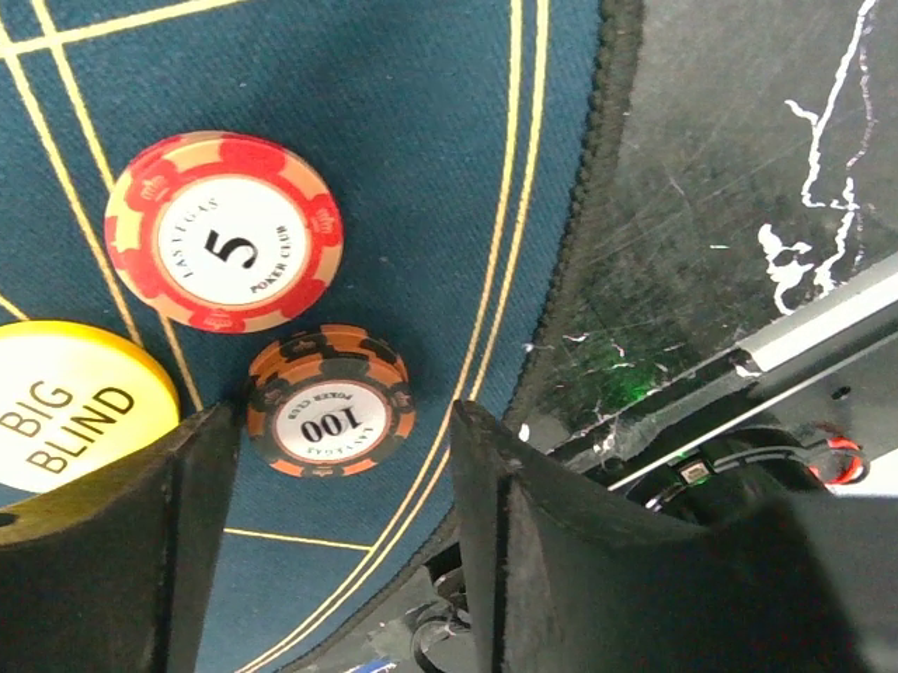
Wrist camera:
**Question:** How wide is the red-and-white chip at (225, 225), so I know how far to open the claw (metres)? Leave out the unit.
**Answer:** 0.042

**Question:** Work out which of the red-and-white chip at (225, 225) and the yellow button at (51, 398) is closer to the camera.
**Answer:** red-and-white chip

